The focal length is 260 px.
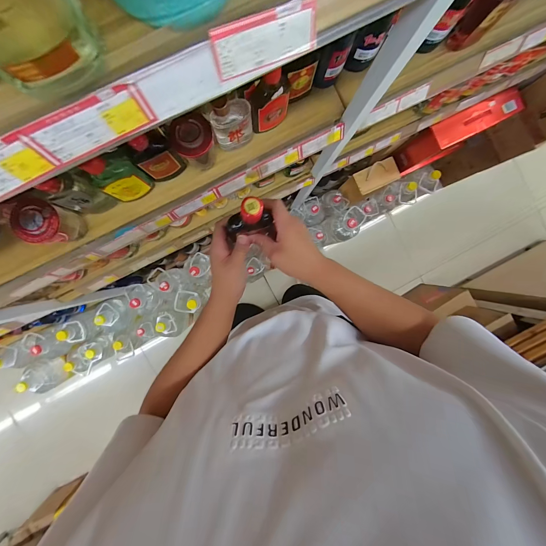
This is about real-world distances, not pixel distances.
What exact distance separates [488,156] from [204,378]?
1.460 m

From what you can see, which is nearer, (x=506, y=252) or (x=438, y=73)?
(x=438, y=73)

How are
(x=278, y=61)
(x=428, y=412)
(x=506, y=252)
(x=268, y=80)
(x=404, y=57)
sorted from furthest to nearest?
(x=506, y=252) > (x=268, y=80) > (x=404, y=57) > (x=278, y=61) > (x=428, y=412)

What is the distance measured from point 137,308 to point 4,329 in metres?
0.428

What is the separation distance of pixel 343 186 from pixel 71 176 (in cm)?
116.0

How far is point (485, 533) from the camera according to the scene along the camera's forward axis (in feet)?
0.428

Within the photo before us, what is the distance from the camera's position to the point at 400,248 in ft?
5.374

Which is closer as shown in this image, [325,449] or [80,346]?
[325,449]

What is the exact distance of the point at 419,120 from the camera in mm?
811

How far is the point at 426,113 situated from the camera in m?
0.782

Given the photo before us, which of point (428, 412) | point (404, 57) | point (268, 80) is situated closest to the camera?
point (428, 412)

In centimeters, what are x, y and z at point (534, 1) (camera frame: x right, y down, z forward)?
(49.8, -51.7, 49.1)

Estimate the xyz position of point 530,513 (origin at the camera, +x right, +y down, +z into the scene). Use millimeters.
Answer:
(136, 128, 137)

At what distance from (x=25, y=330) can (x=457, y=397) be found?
1618 mm

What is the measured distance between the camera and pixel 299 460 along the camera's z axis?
20.1cm

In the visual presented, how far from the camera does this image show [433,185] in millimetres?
1285

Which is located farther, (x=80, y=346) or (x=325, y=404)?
(x=80, y=346)

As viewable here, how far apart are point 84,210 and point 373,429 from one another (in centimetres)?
55.0

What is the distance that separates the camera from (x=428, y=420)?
7.38 inches

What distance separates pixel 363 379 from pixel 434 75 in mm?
596

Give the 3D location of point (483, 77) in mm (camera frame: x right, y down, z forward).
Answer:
(578, -537, 709)

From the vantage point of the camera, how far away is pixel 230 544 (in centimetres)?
16.5

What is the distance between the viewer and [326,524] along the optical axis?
0.157m
